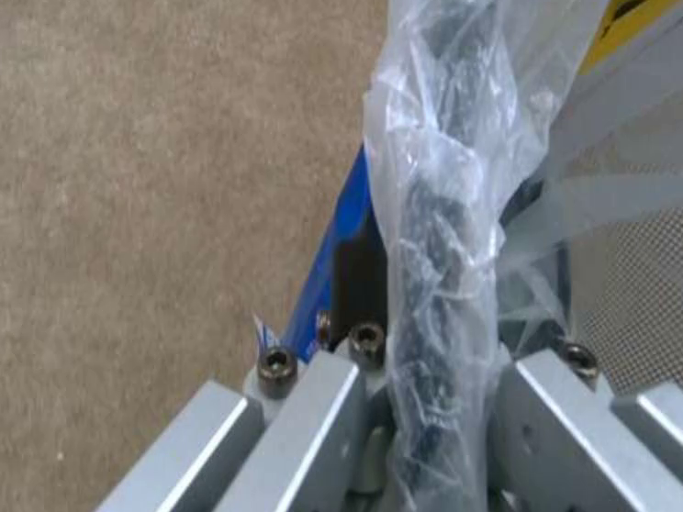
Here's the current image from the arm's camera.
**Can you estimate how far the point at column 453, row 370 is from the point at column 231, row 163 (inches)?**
14.9 inches

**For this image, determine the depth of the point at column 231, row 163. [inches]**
17.1 inches

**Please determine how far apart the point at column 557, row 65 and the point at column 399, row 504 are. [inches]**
3.2 inches

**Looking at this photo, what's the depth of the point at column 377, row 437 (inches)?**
3.9 inches

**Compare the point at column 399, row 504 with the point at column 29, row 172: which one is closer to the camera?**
the point at column 399, row 504

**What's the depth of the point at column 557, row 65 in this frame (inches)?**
4.0 inches

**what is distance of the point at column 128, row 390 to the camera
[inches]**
14.7 inches

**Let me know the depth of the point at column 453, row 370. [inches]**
3.5 inches

